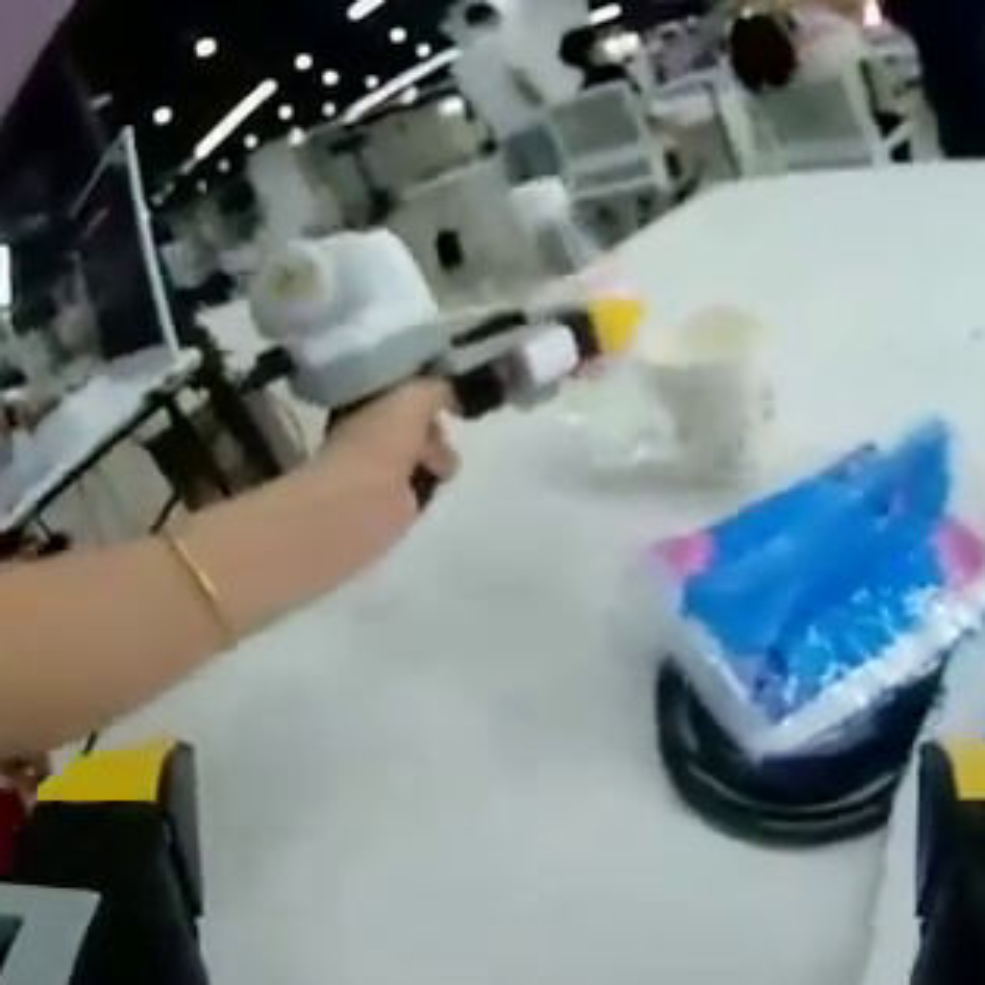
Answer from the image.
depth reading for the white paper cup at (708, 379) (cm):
31.2
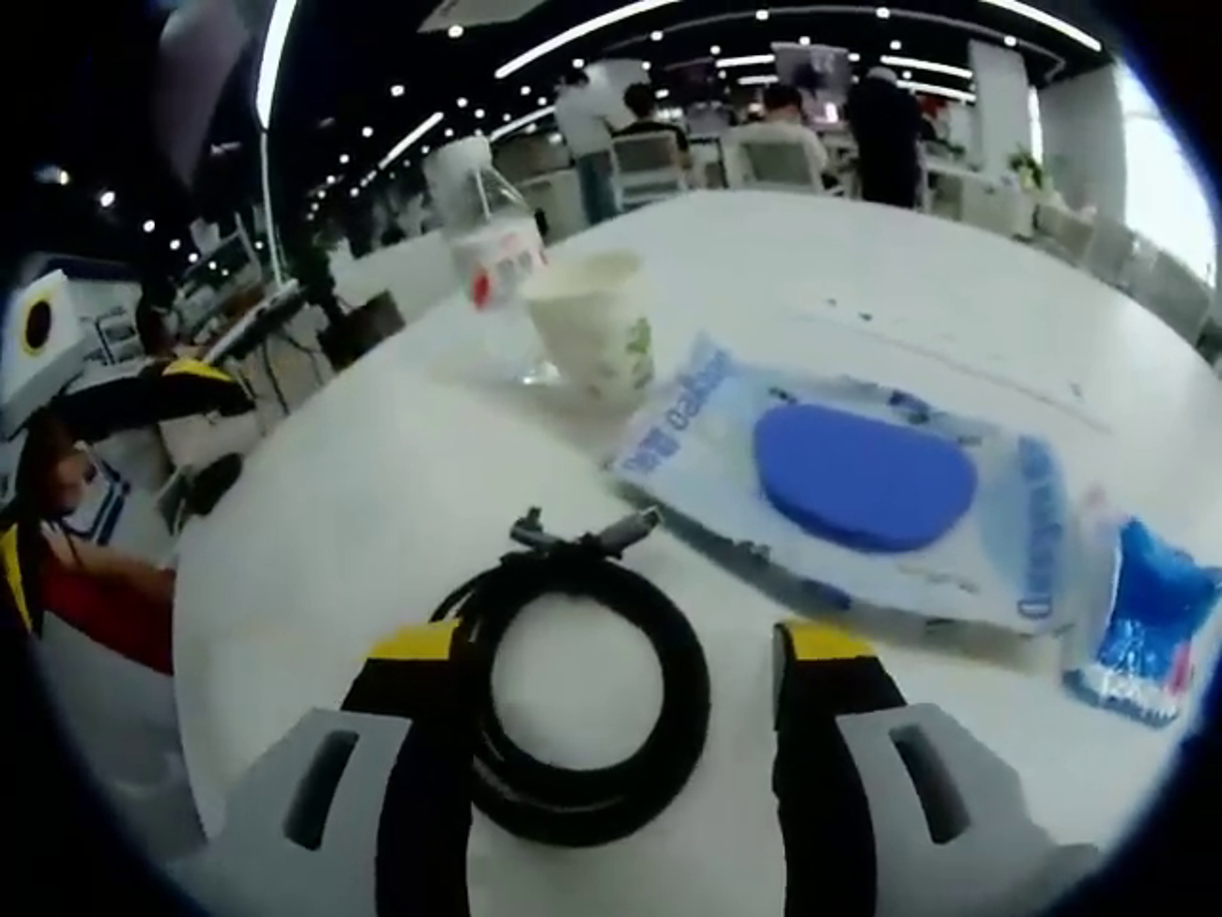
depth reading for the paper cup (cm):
17.8
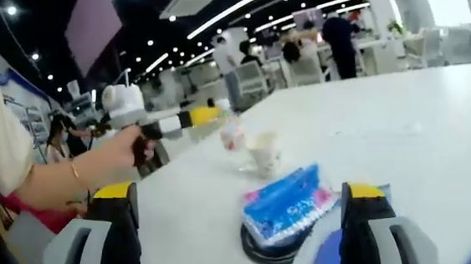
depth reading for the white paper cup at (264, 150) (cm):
32.9
